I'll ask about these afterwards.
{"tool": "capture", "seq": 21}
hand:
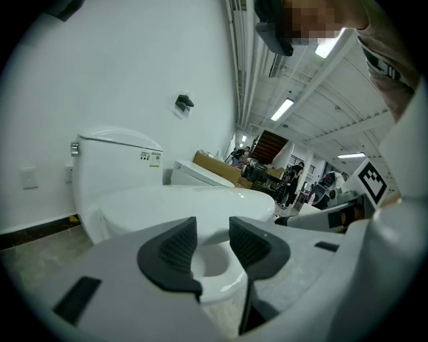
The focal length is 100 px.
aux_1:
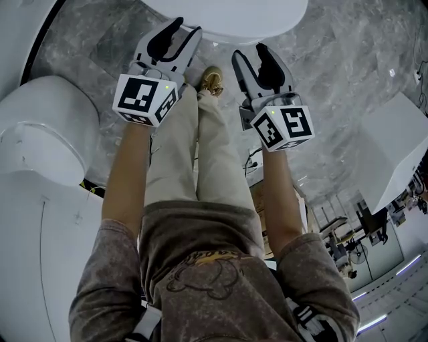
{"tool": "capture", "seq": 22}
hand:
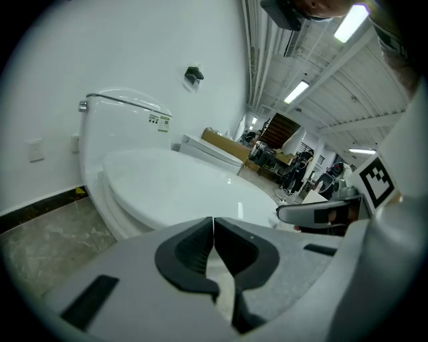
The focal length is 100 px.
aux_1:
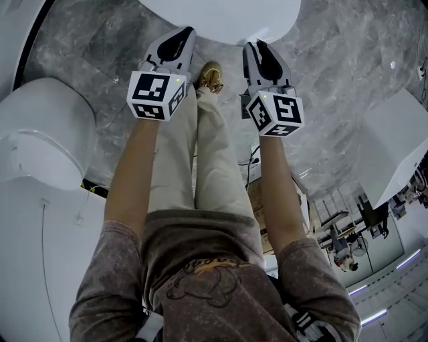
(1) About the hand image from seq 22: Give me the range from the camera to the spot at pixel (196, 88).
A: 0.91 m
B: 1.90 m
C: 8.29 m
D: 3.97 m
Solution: A
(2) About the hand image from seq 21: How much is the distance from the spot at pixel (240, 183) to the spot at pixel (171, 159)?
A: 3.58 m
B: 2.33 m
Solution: A
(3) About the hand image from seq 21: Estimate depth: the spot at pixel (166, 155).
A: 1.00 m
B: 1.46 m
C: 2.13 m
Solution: A
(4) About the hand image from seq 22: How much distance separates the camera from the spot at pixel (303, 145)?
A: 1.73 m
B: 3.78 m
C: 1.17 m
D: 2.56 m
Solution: B
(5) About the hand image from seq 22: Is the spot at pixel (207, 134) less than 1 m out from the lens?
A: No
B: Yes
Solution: A
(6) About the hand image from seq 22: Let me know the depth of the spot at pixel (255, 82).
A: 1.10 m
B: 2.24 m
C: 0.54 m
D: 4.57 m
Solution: B
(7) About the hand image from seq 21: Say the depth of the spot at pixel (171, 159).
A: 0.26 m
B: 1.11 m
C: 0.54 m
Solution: B
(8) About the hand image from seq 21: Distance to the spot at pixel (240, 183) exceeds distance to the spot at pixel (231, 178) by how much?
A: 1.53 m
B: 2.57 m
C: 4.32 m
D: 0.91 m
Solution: B
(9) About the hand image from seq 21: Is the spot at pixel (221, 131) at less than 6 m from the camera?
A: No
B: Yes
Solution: B
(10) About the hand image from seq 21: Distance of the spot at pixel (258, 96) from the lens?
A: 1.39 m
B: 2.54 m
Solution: B
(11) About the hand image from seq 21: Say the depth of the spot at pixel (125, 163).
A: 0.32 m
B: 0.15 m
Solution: A
